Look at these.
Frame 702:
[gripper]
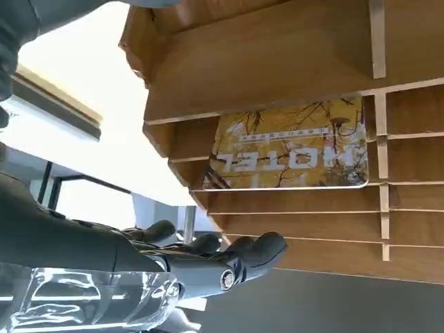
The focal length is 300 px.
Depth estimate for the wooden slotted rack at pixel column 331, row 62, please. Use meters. 0.105 m
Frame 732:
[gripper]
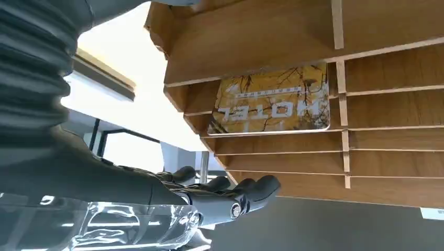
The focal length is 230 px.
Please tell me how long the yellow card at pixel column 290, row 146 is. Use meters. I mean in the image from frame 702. 0.051 m
